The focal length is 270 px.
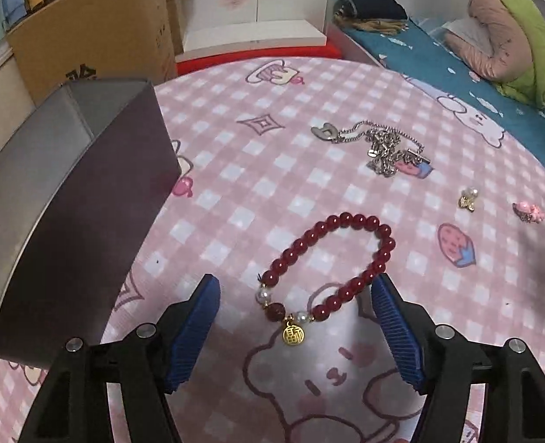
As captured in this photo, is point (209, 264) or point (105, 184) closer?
point (105, 184)

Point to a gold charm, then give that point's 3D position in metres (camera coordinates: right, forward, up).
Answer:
(294, 334), at (0.009, 0.114, -0.051)

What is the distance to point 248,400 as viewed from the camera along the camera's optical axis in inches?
3.90

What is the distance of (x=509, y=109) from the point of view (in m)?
0.735

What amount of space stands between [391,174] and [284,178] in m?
0.069

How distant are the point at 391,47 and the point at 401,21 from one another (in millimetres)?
276

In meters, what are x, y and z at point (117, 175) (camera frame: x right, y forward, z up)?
(-0.071, 0.107, 0.020)

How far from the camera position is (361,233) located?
14.1cm

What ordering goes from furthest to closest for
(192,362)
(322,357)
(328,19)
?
(328,19) > (322,357) > (192,362)

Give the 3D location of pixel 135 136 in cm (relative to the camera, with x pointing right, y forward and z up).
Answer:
(-6.5, 11.1, 3.9)

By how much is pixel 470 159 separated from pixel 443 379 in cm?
19.3

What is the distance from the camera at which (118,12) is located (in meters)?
0.423

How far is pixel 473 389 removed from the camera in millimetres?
90

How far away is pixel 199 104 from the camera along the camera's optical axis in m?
0.202

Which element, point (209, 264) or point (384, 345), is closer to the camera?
point (384, 345)

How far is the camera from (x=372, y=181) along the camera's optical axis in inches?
6.26

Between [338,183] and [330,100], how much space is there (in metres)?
0.089

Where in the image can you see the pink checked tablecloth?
[231,196]

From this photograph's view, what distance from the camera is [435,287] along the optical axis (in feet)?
0.401
